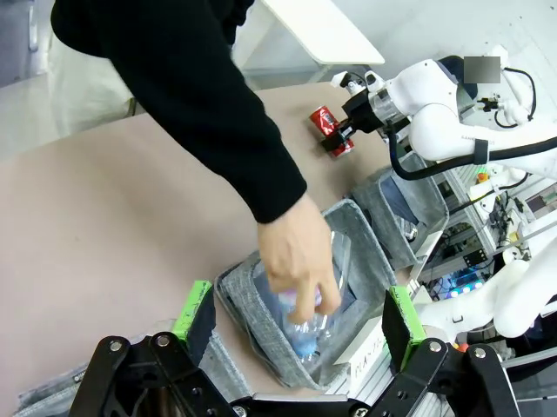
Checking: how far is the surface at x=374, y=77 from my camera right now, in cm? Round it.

63 cm

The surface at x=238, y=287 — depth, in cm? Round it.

42 cm

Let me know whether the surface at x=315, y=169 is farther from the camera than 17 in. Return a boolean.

true

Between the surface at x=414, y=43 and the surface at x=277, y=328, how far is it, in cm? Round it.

331 cm

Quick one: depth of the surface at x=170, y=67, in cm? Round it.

25 cm

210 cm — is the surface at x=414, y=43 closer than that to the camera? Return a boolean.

false

